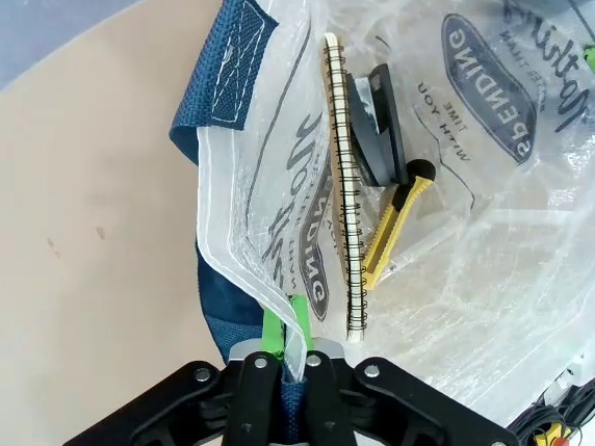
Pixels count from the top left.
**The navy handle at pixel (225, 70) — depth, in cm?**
11.0 centimeters

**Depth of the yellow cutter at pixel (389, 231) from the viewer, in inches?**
14.0 inches

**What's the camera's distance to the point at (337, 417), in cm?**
8.7 centimeters

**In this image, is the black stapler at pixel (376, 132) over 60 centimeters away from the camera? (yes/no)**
no

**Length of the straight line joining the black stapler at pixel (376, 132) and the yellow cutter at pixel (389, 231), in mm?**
95 millimeters

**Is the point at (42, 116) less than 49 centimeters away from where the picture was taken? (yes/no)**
yes

